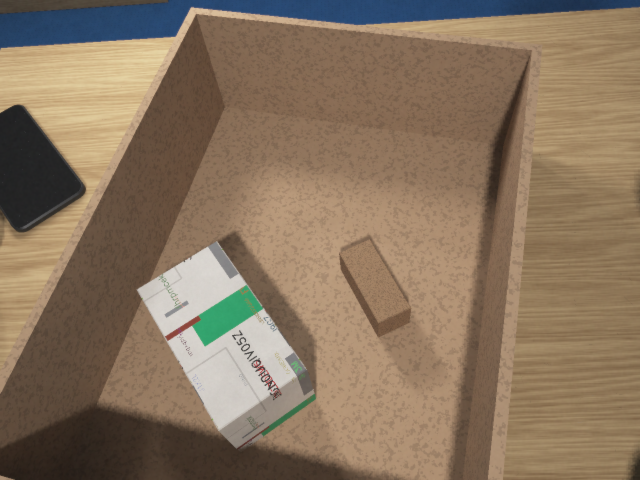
How distant is the phone at <32, 172> from the box at <374, 288>? Reply in plain English.
Answer: That's roughly 14.4 in.
Which sits further from the lens, the box at <374, 288> or the phone at <32, 172>? Reply in plain English.
Answer: The phone is deeper.
Tell me if the point at <242, 267> is farther away than the point at <44, 123>.
Answer: No.
So how far away from us is the point at <440, 125> in this picture? Reply in plain English.
Answer: 22.0 in.
